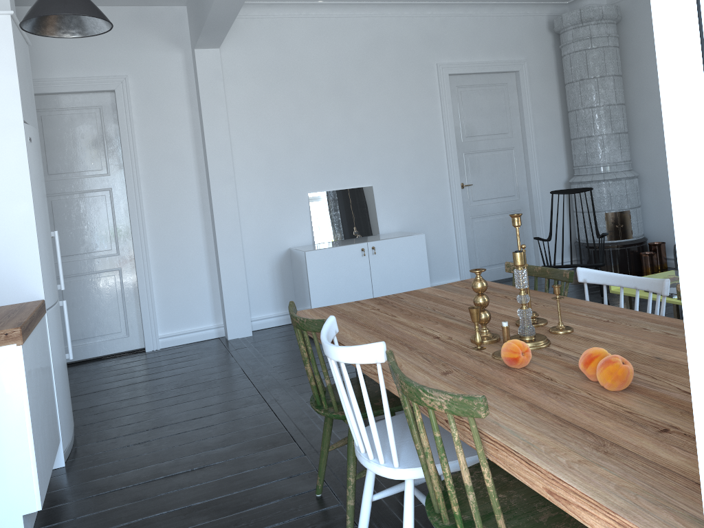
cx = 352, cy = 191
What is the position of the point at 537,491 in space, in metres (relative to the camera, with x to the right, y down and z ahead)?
(0.36, 0.59, 1.19)

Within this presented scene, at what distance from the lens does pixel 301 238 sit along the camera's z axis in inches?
235

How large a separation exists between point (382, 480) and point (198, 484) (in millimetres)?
861

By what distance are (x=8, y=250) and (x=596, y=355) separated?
9.26ft

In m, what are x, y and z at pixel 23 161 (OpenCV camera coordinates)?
(-1.69, -0.16, 3.12)

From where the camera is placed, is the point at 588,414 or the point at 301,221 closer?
the point at 588,414

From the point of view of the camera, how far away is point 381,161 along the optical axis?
629 cm

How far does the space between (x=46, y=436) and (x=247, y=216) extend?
3200mm

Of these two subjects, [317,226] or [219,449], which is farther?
[317,226]

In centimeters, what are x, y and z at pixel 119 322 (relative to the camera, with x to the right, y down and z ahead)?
(-208, 116, 540)

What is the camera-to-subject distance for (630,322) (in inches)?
82.3

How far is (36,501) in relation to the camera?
2409 mm

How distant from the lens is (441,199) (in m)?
6.53

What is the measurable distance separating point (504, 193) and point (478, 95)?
3.75 feet

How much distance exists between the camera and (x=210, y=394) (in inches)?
159

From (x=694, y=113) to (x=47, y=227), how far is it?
3.44 metres

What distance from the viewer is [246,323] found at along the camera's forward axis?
5554 mm

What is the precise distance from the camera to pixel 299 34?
6007 millimetres

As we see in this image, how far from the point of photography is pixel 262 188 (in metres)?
5.84

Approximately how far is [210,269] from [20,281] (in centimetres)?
259

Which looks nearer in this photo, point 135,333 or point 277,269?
point 135,333

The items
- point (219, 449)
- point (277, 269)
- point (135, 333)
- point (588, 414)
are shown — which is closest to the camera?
point (588, 414)

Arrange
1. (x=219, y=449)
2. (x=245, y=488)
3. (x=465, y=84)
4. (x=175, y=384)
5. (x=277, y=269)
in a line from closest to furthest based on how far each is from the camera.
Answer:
1. (x=245, y=488)
2. (x=219, y=449)
3. (x=175, y=384)
4. (x=277, y=269)
5. (x=465, y=84)
